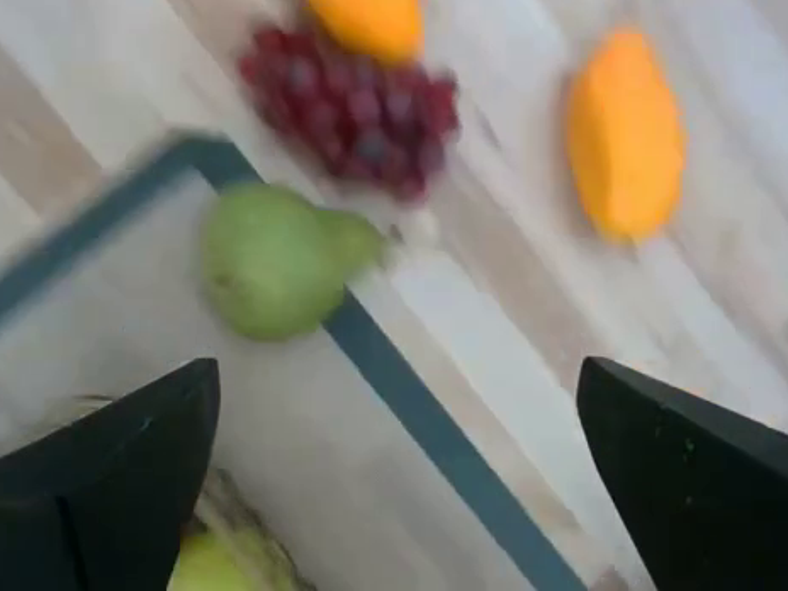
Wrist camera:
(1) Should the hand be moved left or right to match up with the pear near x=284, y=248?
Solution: left
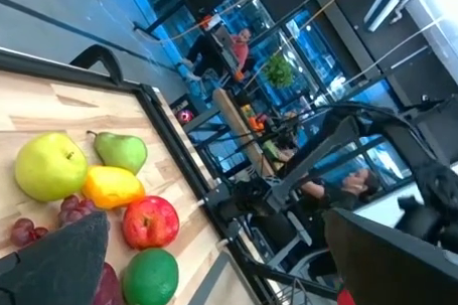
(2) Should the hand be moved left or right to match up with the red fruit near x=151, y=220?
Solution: left
